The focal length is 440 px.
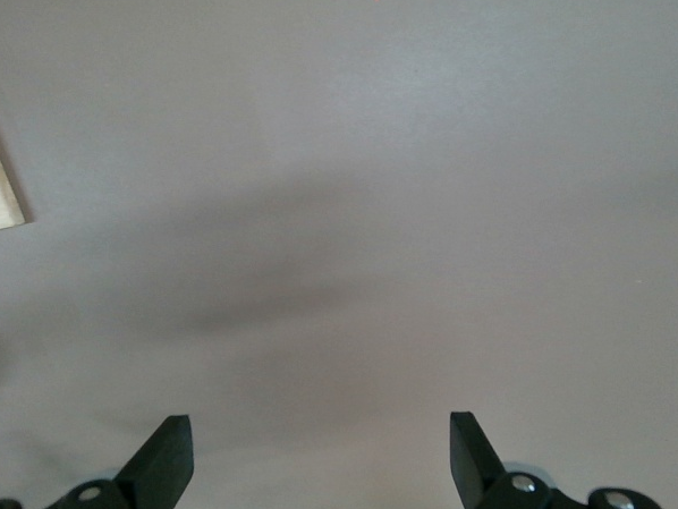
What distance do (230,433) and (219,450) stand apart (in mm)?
30

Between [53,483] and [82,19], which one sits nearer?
[82,19]

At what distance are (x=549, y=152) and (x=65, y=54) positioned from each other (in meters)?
0.497

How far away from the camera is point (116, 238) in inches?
19.17

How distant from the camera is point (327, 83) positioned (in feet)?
1.440

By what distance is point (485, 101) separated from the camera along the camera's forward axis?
438 millimetres

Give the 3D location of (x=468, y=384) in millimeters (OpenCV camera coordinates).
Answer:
(156, 157, 521)

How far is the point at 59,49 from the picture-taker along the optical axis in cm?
44.0

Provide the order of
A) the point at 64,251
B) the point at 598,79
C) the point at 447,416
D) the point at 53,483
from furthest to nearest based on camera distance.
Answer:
the point at 53,483 → the point at 447,416 → the point at 64,251 → the point at 598,79

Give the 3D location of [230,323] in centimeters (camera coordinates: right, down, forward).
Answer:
(-12.5, 8.0, 50.9)

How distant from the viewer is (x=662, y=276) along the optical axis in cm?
47.8

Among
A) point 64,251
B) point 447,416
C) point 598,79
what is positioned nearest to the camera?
point 598,79

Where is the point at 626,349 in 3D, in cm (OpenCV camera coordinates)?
(33.9, 11.2, 50.2)

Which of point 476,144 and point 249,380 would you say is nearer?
point 476,144

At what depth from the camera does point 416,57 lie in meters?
0.430

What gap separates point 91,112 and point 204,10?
6.12 inches

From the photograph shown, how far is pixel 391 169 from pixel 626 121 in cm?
24.4

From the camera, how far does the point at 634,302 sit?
0.487 m

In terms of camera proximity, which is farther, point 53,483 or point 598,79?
point 53,483

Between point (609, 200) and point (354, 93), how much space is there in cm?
29.3

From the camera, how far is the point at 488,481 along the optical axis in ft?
0.364

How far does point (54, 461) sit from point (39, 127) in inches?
16.40

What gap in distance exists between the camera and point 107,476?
1.858 feet
